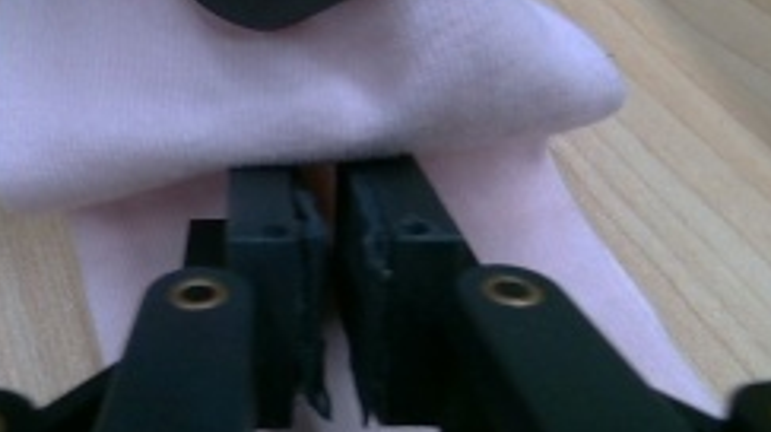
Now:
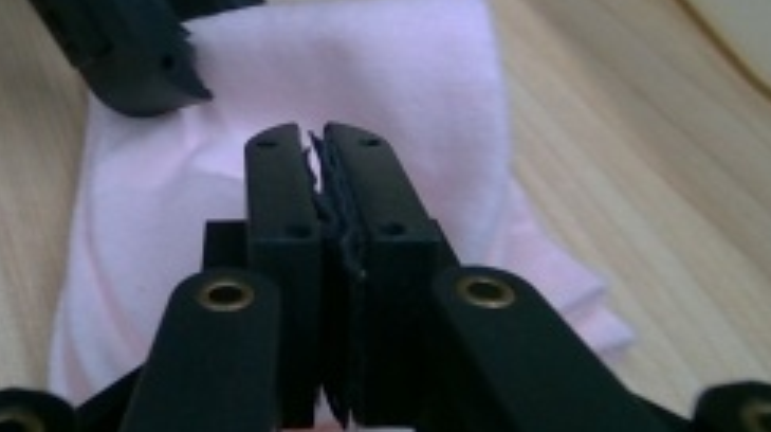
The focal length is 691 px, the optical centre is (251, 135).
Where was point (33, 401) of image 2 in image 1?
on the gripper
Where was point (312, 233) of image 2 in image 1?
on the gripper
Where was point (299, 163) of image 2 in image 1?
on the gripper
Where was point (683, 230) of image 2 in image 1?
out of view
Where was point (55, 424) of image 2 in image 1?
on the gripper
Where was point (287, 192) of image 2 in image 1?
on the gripper
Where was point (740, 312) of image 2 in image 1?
out of view
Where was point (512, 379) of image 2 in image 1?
on the gripper
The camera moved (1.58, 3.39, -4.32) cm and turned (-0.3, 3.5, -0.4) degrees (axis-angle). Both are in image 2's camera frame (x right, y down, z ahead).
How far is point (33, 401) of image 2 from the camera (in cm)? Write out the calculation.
Same point in image 1: it moves with the camera, so can't triangulate
Depth ≈ 5.7 cm
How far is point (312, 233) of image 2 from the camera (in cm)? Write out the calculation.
Same point in image 1: it moves with the camera, so can't triangulate
Depth ≈ 7.2 cm
